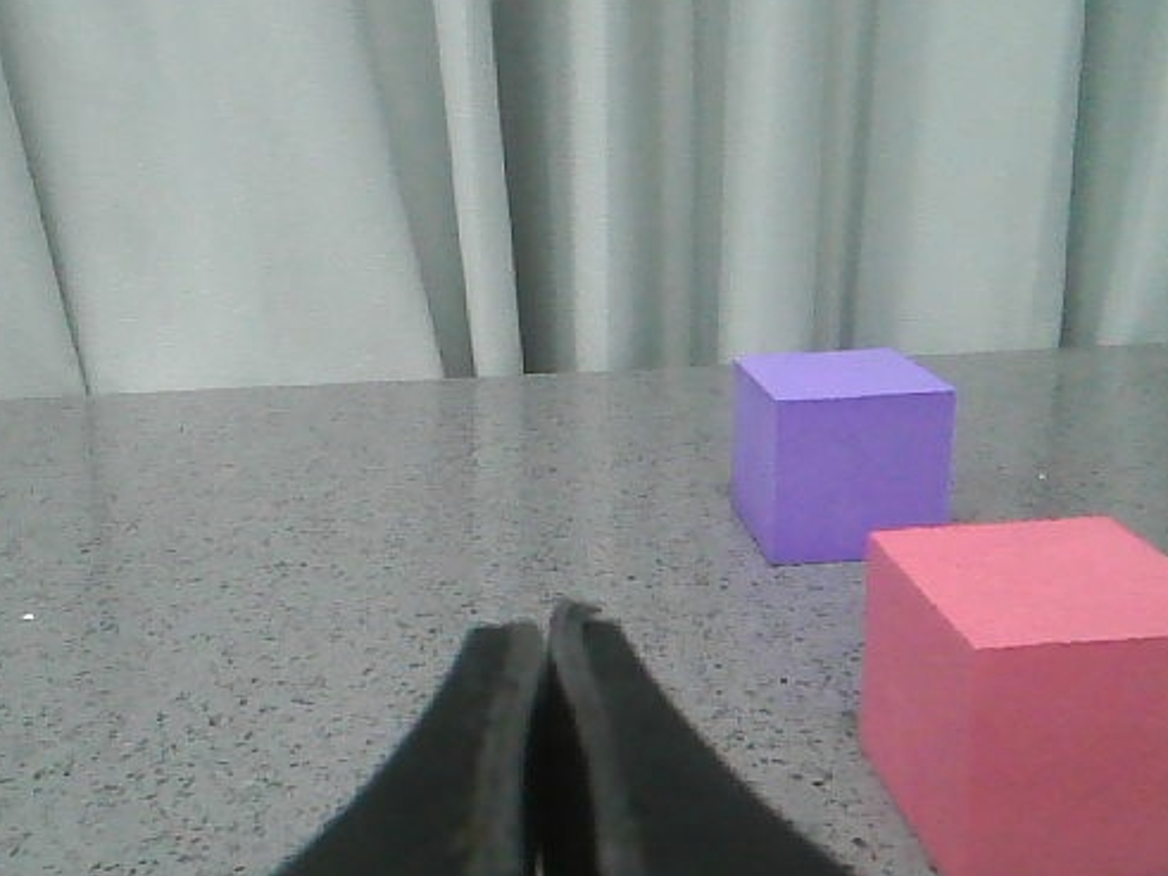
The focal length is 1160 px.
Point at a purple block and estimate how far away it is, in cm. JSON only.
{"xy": [848, 432], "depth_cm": 38.9}
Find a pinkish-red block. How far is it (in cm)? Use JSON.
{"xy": [1064, 689], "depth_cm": 22.9}
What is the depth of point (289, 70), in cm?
60.8
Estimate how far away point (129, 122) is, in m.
0.62
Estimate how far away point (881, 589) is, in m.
0.28
